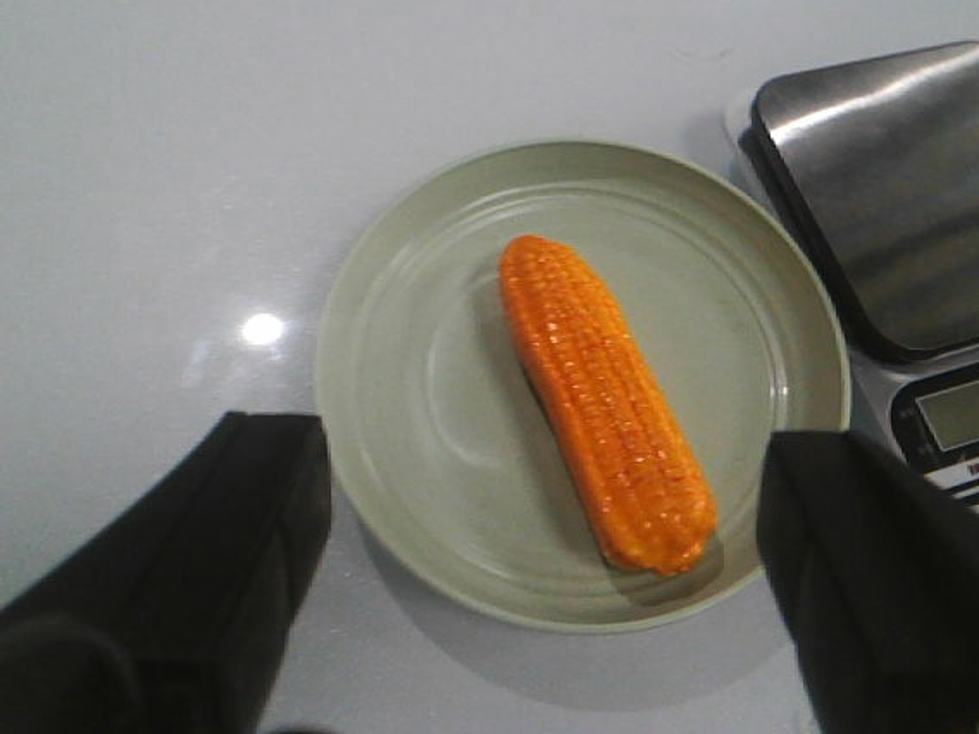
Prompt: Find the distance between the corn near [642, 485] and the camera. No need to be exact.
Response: It's roughly 27 cm from the lens.

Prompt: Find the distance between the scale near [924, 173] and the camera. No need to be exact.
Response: It's roughly 36 cm from the lens.

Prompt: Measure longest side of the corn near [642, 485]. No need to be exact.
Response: Estimated 13 cm.

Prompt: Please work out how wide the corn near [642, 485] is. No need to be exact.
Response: Somewhere near 4 cm.

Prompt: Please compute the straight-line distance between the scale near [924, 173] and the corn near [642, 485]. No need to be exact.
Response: Close to 19 cm.

